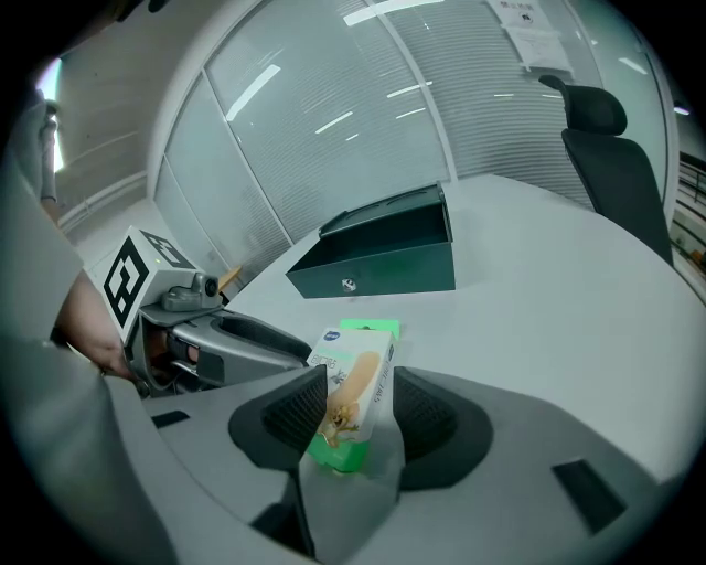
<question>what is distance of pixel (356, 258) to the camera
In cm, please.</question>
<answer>Roughly 18.8 cm.</answer>
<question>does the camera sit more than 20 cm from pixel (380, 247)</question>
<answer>yes</answer>
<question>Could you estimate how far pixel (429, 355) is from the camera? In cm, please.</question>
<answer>It's about 12.5 cm away.</answer>
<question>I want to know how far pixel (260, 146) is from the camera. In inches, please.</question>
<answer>Looks like 32.0 in.</answer>
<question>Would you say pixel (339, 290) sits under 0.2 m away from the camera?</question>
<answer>no</answer>
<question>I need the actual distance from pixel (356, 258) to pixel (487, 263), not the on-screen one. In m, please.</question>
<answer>Roughly 0.163 m.</answer>
